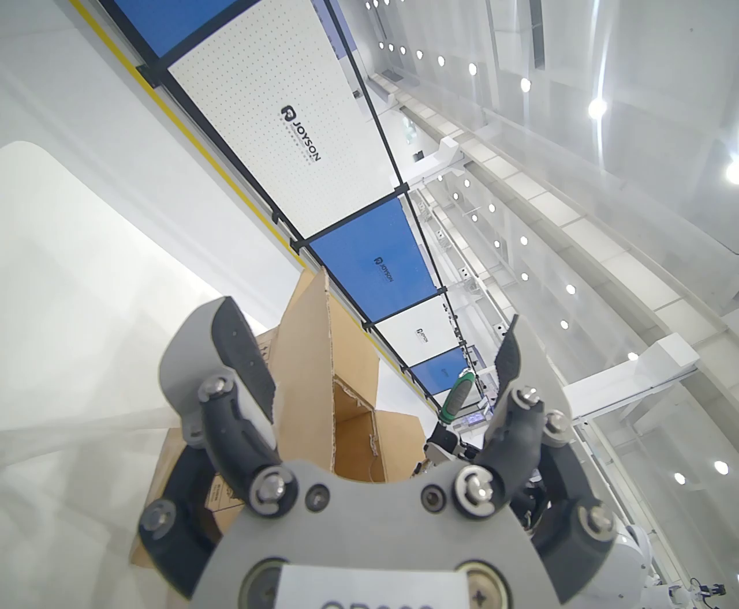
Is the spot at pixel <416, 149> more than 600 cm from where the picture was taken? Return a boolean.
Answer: true
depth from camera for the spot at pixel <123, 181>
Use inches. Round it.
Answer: 44 in
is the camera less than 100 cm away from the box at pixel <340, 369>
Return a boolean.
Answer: true
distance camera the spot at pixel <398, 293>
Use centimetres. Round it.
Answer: 321 cm
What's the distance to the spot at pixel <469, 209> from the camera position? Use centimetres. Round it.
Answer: 837 cm
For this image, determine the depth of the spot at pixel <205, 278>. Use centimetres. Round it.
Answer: 135 cm
